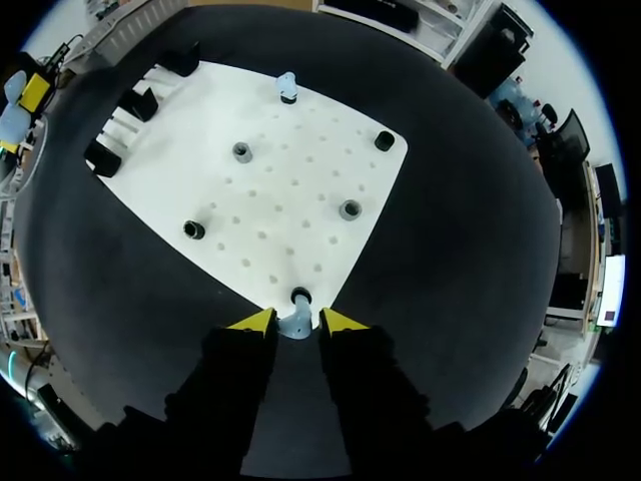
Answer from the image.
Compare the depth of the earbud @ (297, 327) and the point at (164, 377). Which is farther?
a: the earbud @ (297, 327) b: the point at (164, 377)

b

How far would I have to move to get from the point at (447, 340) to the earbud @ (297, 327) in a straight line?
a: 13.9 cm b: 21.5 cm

a

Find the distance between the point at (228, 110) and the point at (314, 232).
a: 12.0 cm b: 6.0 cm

a

